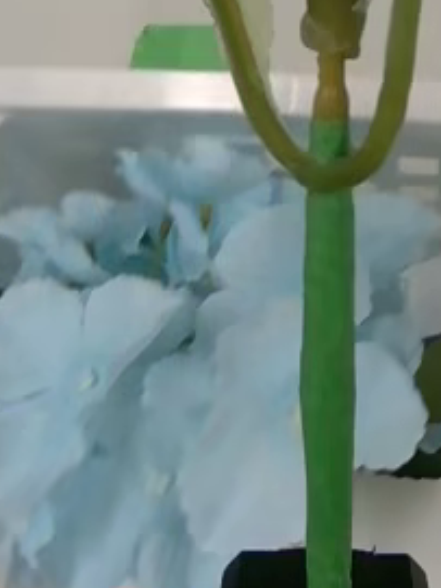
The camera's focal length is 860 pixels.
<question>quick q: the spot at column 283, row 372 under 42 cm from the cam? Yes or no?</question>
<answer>yes</answer>
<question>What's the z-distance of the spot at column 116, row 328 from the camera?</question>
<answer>26.4 cm</answer>
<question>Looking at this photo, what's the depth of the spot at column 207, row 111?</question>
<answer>27.4 cm</answer>
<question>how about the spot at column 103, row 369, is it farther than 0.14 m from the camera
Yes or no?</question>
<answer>yes</answer>
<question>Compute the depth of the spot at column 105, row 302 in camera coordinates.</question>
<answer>26.5 cm</answer>
